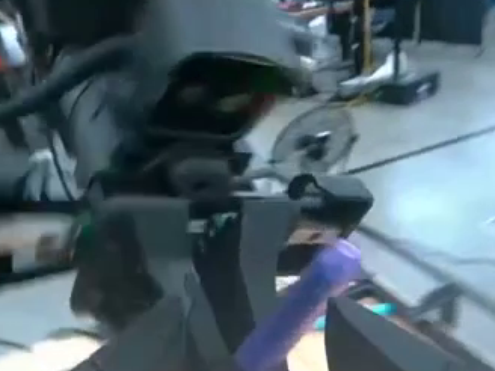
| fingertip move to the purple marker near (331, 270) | 0.021 meters to the right, 0.002 meters up, 0.021 meters forward |
